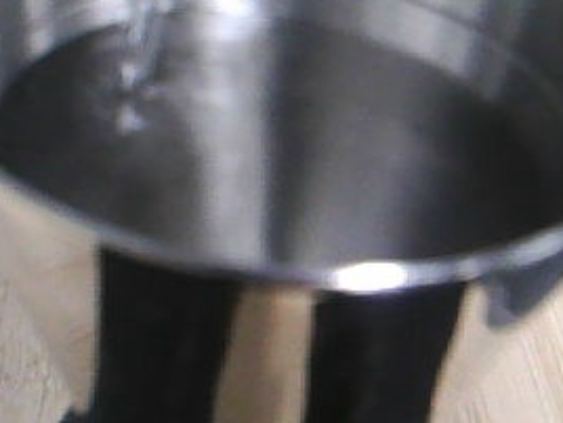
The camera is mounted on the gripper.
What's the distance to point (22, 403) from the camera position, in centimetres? It's 21.2 centimetres away.
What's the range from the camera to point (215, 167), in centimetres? That's 11.4 centimetres.
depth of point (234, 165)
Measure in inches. Around 4.5 inches.
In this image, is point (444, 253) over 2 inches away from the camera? Yep.
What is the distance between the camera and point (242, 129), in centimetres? 11.4 centimetres or so.
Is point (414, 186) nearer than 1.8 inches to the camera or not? Nope.
